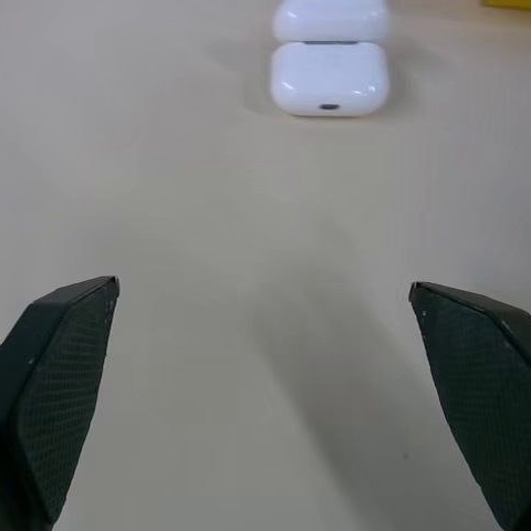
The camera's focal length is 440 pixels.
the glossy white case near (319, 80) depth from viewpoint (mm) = 185
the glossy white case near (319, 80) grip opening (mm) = 32
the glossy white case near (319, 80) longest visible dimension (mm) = 51
